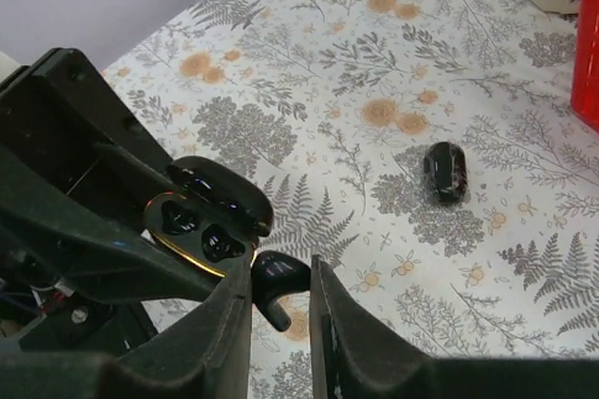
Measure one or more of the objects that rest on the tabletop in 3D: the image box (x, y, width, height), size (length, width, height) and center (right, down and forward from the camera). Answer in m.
- black glossy oval object: [424, 142, 44, 62], [0.058, 0.039, 0.027], [0.142, -0.023, 0.477] m

